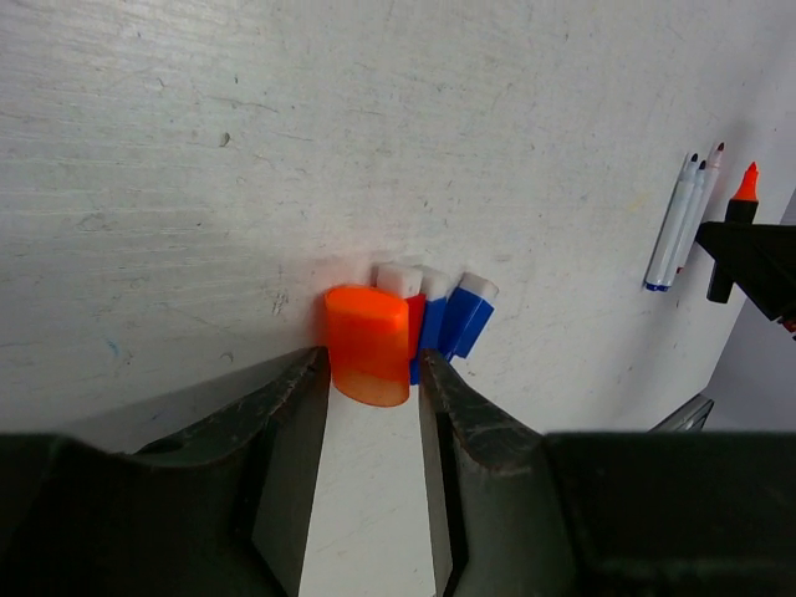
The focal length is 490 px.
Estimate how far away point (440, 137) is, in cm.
15.1
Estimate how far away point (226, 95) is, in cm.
10.4
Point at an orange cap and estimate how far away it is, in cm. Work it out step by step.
Location: (366, 317)
Opposite edges: (366, 287), (366, 403)
Size in the image = 403 - 287 = 116 px
Real size: about 3.5 cm
Distance from the camera = focal length * real size / size in the image = 490 * 3.5 / 116 = 14.8 cm
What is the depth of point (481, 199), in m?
0.176
